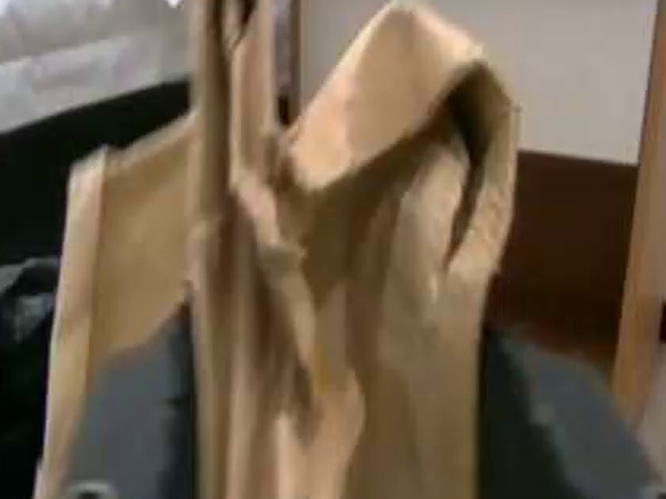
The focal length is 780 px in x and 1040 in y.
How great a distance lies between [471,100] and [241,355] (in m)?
0.05

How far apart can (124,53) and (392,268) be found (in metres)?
0.61

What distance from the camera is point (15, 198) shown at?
693 millimetres

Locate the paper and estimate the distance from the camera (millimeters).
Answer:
(324, 449), 126 millimeters

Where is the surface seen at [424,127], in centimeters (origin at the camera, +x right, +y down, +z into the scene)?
(1.5, -1.5, 13.1)

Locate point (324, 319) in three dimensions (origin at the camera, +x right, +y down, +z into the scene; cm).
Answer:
(-0.2, 0.9, 13.0)

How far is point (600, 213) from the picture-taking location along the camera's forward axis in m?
0.97

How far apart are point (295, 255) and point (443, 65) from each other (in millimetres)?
32

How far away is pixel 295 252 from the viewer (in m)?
0.12

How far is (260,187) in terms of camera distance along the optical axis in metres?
0.12

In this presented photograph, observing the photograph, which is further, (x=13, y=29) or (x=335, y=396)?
(x=13, y=29)

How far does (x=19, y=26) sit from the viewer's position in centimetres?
59.3

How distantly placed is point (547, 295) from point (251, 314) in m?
0.93

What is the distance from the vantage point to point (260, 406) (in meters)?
0.12

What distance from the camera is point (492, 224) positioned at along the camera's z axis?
126 mm

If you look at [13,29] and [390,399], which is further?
[13,29]

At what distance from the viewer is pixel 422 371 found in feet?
0.41
